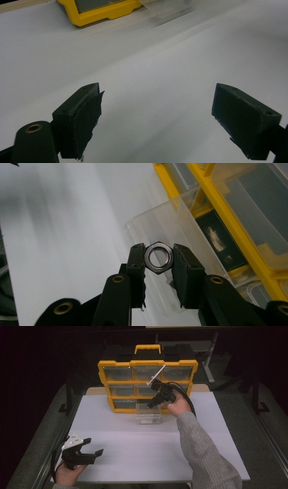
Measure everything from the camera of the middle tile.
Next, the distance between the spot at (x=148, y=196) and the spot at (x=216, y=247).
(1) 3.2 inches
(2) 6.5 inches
2
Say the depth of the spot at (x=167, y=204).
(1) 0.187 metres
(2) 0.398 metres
1
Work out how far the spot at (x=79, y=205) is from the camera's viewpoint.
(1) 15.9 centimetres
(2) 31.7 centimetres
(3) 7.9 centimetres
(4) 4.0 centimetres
2
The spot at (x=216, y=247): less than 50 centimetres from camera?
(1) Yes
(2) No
1
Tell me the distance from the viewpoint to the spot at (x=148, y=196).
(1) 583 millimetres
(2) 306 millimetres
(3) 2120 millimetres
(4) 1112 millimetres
2
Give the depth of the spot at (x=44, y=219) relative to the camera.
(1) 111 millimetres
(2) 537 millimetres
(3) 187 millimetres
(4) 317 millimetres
4
